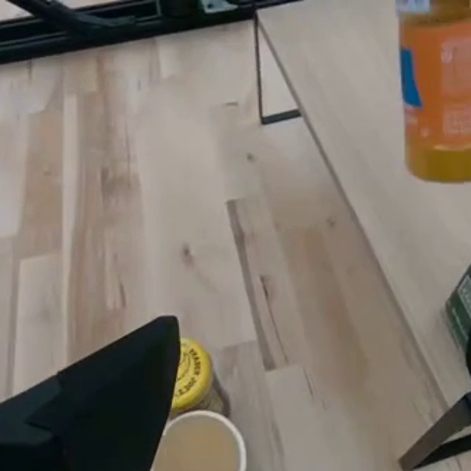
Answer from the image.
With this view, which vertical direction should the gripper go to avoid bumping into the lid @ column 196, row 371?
up

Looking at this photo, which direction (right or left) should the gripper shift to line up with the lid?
left

